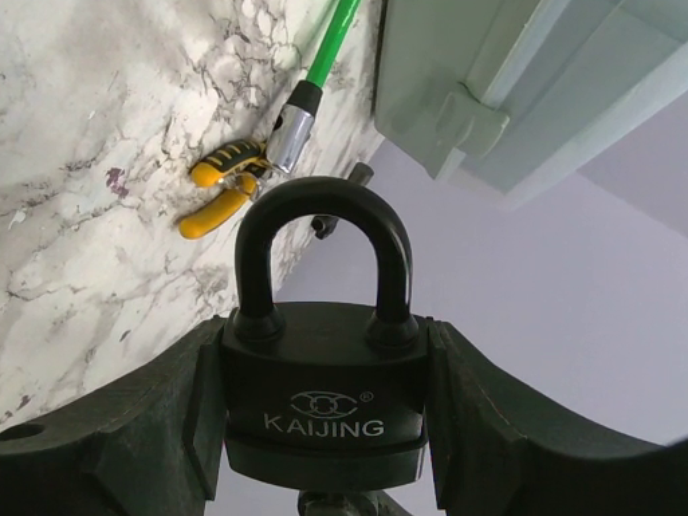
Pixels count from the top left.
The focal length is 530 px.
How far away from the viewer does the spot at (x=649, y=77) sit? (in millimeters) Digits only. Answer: 332
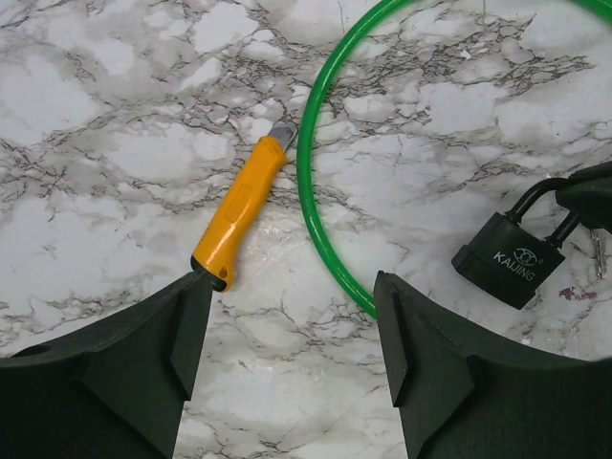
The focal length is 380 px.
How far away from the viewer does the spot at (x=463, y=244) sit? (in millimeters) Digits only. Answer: 285
